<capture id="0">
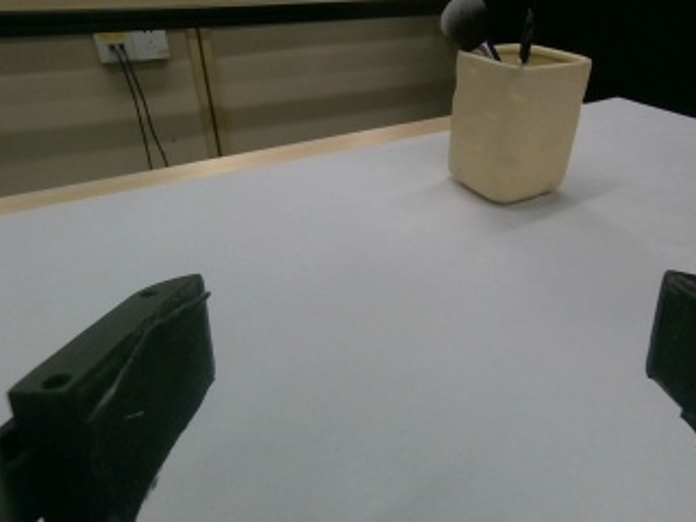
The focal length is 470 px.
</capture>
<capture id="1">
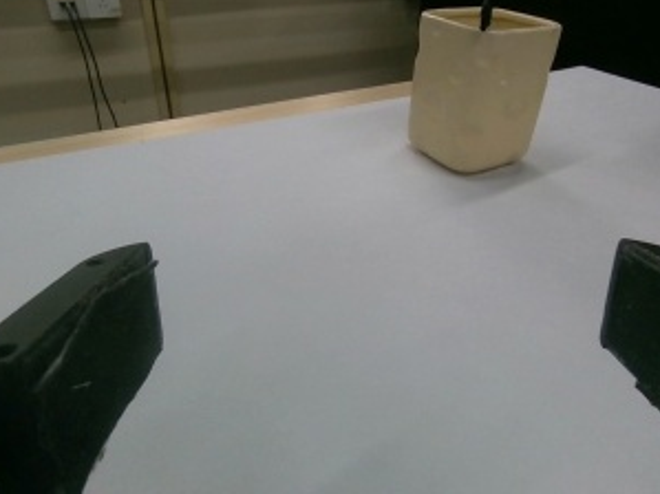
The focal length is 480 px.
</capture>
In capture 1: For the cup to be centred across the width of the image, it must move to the left.
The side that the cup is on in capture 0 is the right.
